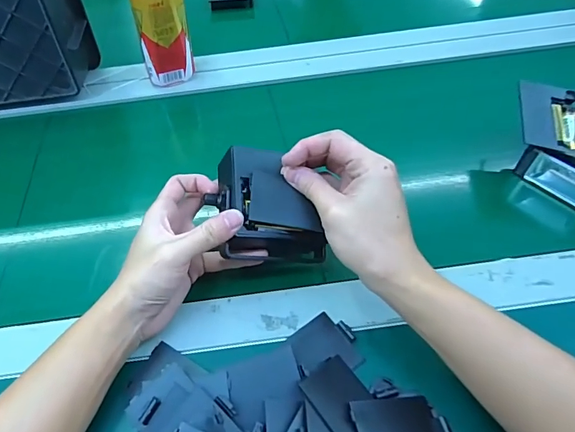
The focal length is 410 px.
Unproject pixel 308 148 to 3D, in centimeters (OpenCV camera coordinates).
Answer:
(1.4, -5.2, 31.0)

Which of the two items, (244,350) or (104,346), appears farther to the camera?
(244,350)

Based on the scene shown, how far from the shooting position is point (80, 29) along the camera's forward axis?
0.47 m

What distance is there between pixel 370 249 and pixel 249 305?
0.12 meters

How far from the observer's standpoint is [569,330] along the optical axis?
1.198ft

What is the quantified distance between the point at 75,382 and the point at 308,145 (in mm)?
228

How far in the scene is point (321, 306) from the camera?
0.35 metres

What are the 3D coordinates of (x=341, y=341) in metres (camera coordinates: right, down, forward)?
(0.038, 0.094, 0.336)

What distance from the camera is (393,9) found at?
3.835ft

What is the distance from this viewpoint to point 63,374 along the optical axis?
0.26 meters

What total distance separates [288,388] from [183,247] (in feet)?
0.40

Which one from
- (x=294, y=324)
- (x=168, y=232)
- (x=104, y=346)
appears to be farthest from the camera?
(x=294, y=324)

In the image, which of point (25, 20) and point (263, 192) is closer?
point (263, 192)

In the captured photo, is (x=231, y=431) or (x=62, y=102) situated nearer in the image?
(x=231, y=431)

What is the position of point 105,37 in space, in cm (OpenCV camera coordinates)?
(-36.4, -35.5, 72.8)

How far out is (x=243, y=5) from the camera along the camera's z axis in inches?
26.87

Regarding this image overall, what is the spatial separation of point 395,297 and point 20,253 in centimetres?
92.0

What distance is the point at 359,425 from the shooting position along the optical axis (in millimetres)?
288

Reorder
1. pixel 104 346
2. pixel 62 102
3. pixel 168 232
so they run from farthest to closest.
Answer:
1. pixel 62 102
2. pixel 168 232
3. pixel 104 346

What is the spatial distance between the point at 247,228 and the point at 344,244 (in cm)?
7.9

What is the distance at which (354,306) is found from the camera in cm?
36.0

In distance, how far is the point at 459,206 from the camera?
0.55 metres

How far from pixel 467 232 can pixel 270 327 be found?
1.020 ft
